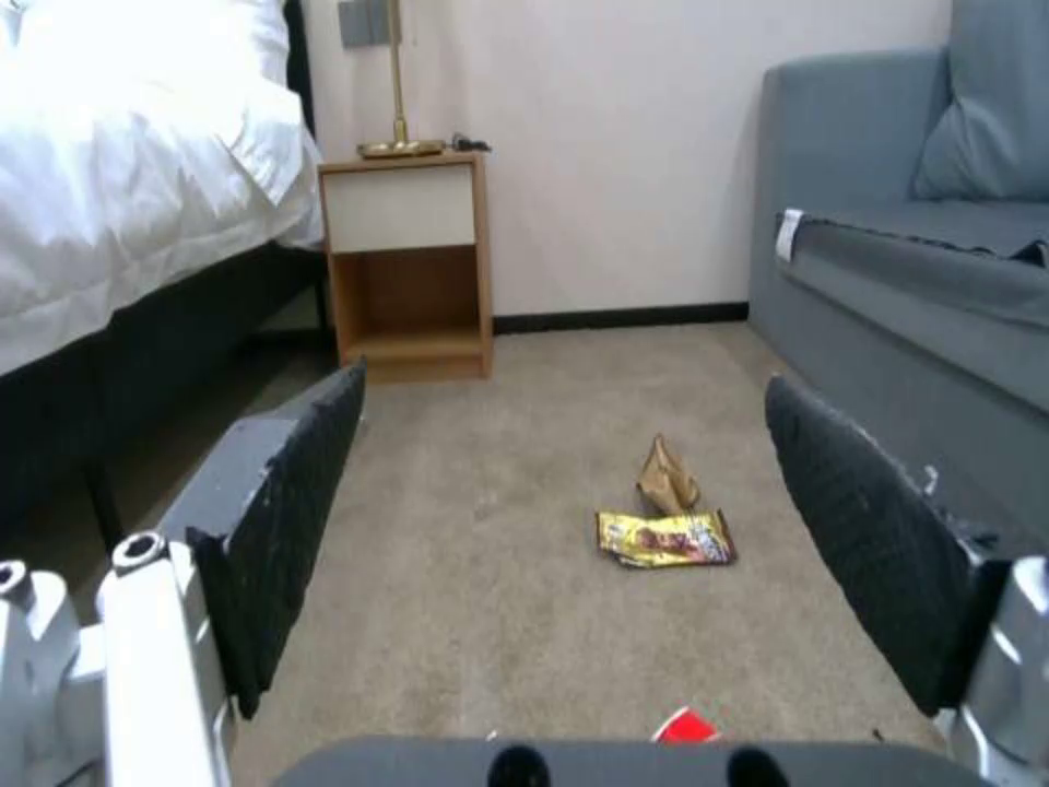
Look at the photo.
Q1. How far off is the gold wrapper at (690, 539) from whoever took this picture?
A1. 84.1 centimeters

